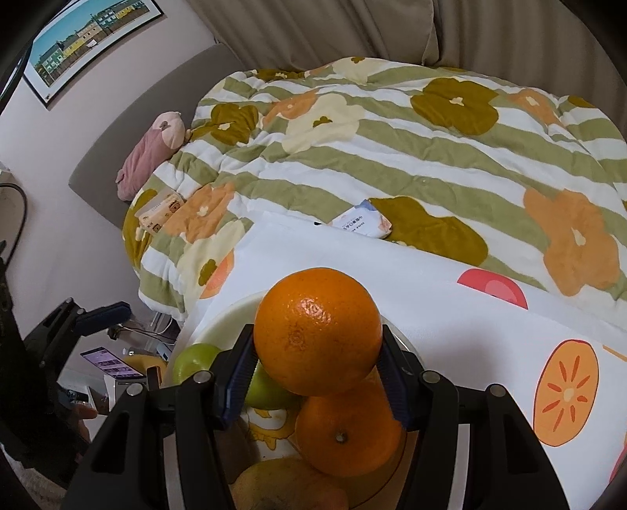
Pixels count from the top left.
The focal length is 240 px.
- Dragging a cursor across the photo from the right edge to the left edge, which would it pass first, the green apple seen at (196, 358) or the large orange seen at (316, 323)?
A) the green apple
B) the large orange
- B) the large orange
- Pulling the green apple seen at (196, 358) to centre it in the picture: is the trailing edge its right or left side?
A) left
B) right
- A) left
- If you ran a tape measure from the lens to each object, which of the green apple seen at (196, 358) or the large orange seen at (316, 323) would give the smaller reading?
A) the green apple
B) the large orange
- B) the large orange
